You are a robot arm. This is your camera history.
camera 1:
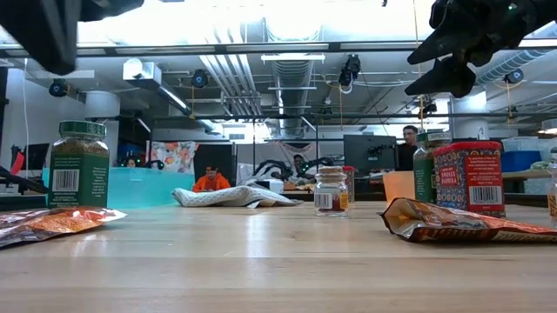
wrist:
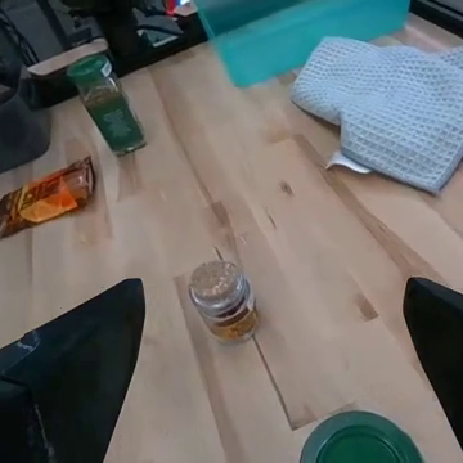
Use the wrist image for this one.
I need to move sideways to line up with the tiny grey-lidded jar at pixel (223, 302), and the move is 0.026 metres left.
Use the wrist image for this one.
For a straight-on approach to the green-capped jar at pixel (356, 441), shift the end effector 0.030 metres right and 0.070 metres down.
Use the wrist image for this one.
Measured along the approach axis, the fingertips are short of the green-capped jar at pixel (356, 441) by 0.019 metres.
